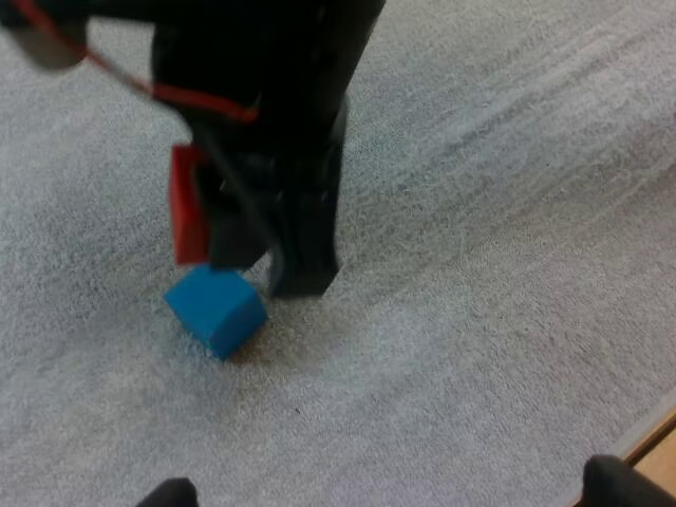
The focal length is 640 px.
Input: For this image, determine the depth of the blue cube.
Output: 28.4cm or so.
